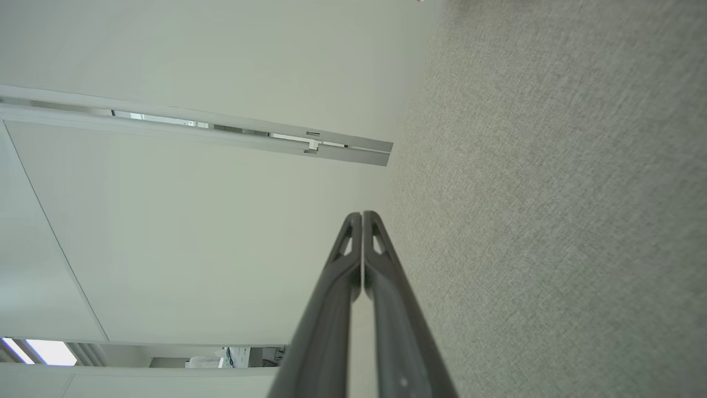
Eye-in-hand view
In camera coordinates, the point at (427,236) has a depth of 271 millimetres.
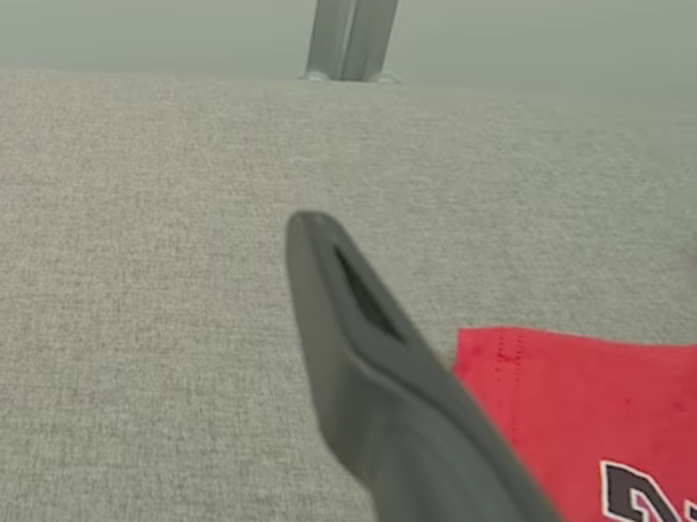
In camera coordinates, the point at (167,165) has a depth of 349 millimetres.
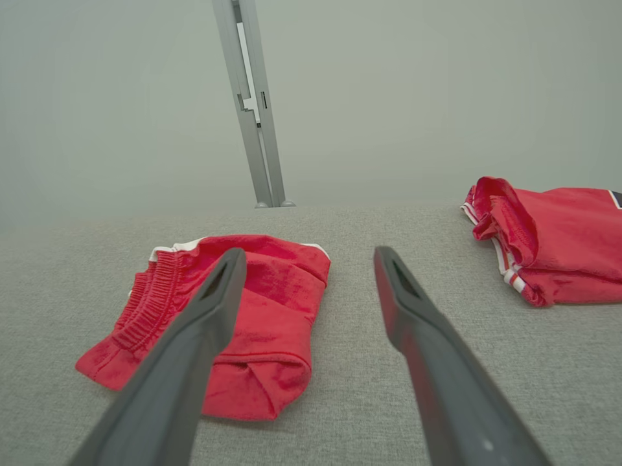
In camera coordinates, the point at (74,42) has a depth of 659 millimetres.
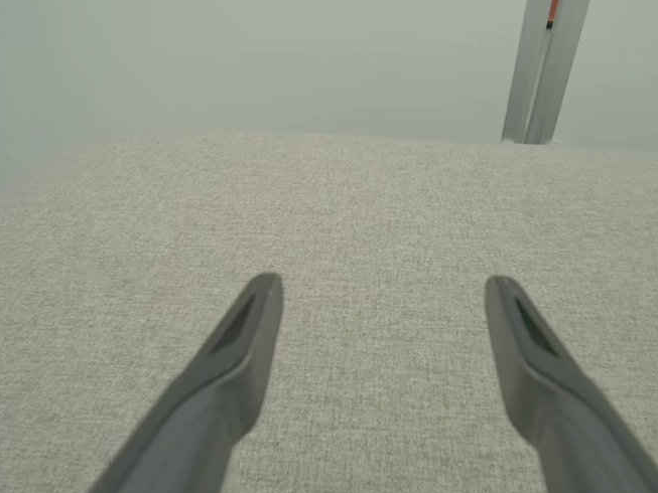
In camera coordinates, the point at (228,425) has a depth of 76 millimetres.
